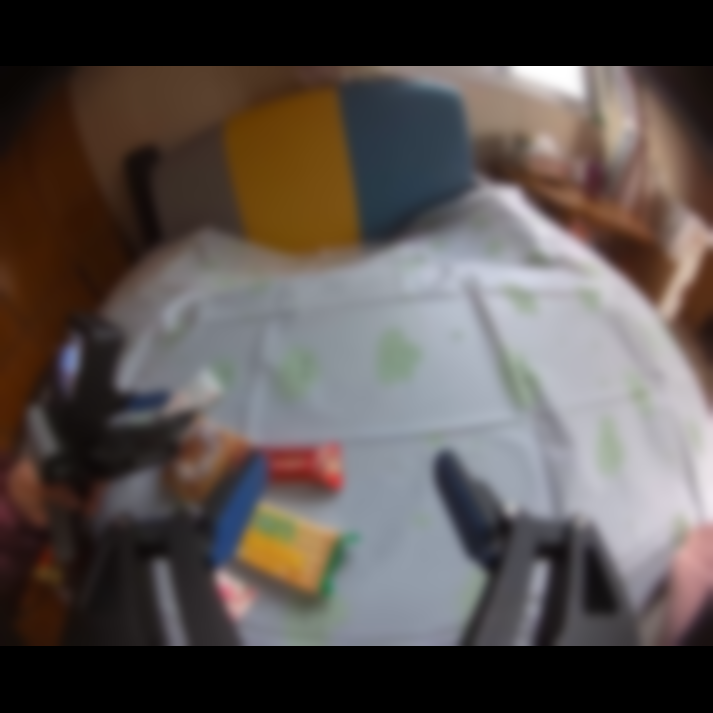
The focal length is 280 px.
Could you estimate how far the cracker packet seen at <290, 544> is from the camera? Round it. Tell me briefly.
Somewhere near 16cm.
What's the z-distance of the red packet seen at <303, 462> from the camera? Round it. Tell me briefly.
Roughly 20cm from the viewpoint.
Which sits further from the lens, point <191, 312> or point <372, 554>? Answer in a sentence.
The farther one is point <191, 312>.
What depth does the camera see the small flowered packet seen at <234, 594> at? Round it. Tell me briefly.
14cm from the camera.
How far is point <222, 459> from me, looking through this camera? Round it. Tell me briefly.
Looks like 20cm.
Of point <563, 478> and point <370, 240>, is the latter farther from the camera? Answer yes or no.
yes
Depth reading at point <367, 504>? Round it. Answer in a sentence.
It's about 19cm away.
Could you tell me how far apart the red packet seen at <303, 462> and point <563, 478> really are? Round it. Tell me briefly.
Close to 21cm.
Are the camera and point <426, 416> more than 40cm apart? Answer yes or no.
no
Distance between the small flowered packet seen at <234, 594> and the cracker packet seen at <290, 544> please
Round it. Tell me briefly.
Just about 7cm.
